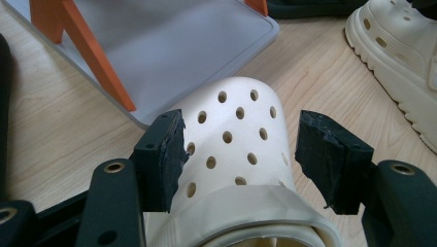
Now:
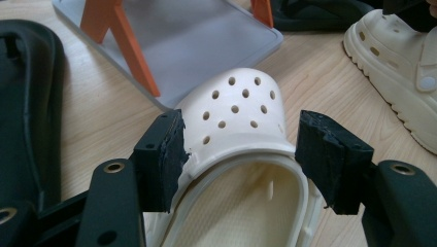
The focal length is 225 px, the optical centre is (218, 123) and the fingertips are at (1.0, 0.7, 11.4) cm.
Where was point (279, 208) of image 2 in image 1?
out of view
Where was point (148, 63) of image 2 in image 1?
[116, 68]
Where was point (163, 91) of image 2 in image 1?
[138, 103]
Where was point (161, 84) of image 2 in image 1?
[136, 95]
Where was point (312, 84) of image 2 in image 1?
[313, 83]
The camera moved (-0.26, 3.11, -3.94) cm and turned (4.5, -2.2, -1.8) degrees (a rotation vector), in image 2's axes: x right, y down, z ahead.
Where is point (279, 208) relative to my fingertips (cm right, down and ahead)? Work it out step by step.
In image 1: out of view, so can't triangulate
Estimated depth ≈ 16.1 cm
Right of the camera = (x - centre x) × depth / focal length = (279 - 218) × 16.1 / 225 = 4.4 cm
Down from the camera = (y - centre y) × depth / focal length = (208 - 123) × 16.1 / 225 = 6.1 cm
From the fingertips = (right, down, depth) - fingertips = (4.4, 6.1, 16.1) - (1.0, 0.7, 11.4) = (3.4, 5.4, 4.7) cm
Would closing now pinch that exact spot? no
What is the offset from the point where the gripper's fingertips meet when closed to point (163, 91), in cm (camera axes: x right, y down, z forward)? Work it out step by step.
In image 1: (138, 103)
Lens distortion: small
Without the rotation = (138, 103) rotated by (-4.5, 2.2, 1.8) degrees = (148, 119)
Disparity in y = 119 - 91 = 28 px
Pixels from centre = 119 - 123 = -4 px
Depth = (focal length × move down - pixels from centre × move ahead) / disparity = (225 × 3.11 - (-4) × (-3.94)) / 28 = (699.75 - 15.76) / 28 = 683.99 / 28 = 24.4 cm
Right of the camera = (x - centre x) × depth / focal length = (163 - 218) × 24.4 / 225 = -6.0 cm
Down from the camera = (y - centre y) × depth / focal length = (91 - 123) × 24.4 / 225 = -3.5 cm
From the fingertips = (right, down, depth) - fingertips = (-6.0, -3.5, 24.4) - (1.0, 0.7, 11.4) = (-7.0, -4.2, 13.0) cm
Would closing now pinch that exact spot? no
